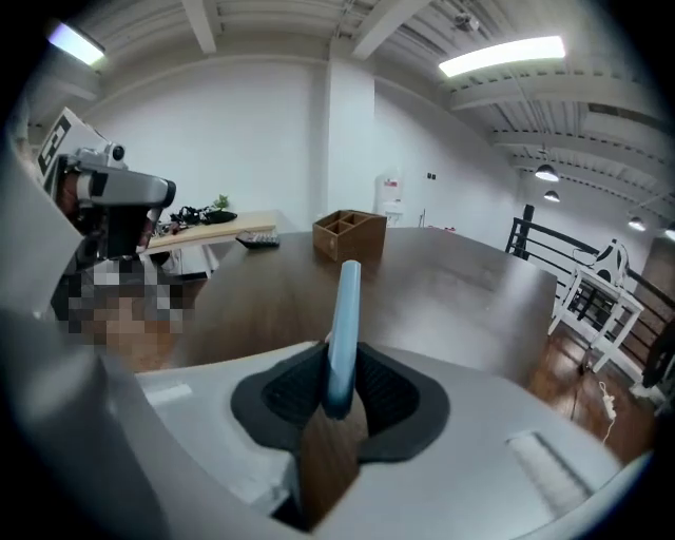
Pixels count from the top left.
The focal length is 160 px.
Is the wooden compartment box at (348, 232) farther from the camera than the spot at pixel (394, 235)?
no
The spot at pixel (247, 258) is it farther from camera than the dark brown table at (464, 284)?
yes
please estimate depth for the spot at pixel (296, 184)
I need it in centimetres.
The spot at pixel (296, 184) sits about 170.7 centimetres away.
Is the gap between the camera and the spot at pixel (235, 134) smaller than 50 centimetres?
no
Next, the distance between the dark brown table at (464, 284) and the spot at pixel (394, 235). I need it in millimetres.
Roughly 423 millimetres in a straight line.
